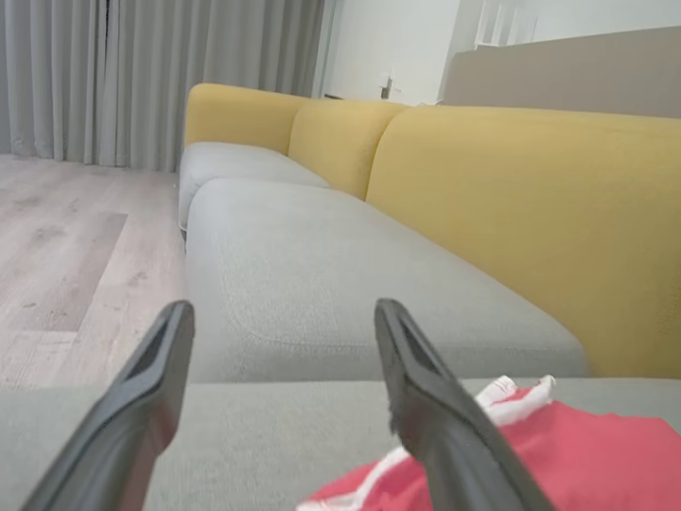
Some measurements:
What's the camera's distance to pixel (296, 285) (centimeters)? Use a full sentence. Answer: In camera coordinates, pixel (296, 285) has a depth of 66.2 centimeters.
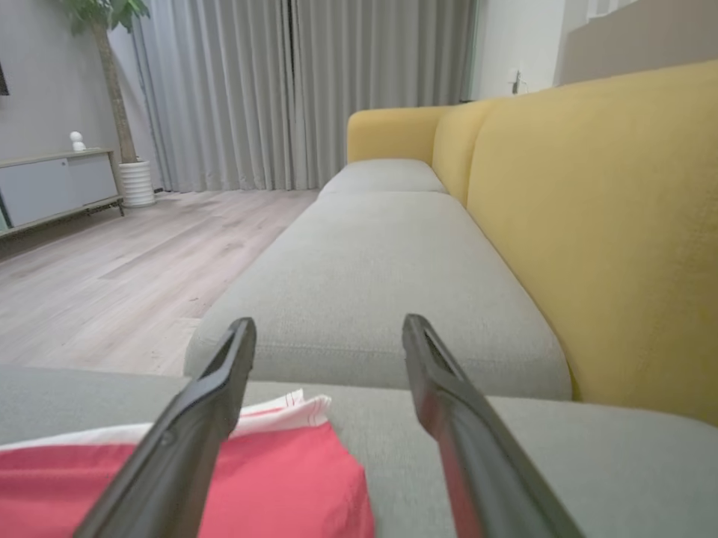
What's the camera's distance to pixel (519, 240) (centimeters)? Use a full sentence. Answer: In camera coordinates, pixel (519, 240) has a depth of 80.1 centimeters.
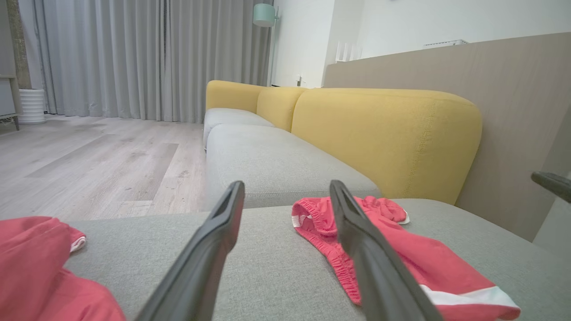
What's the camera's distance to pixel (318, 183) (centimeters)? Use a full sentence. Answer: In camera coordinates, pixel (318, 183) has a depth of 67.7 centimeters.
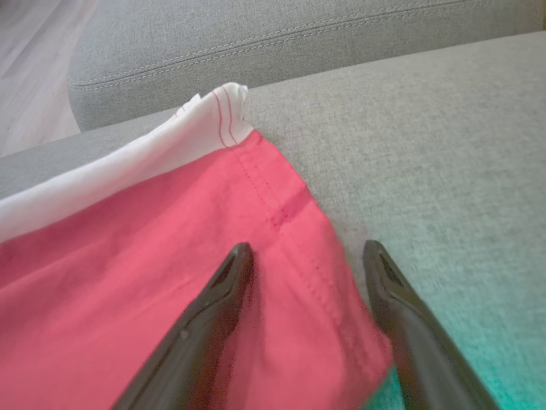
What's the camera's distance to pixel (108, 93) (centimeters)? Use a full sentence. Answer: In camera coordinates, pixel (108, 93) has a depth of 34.1 centimeters.
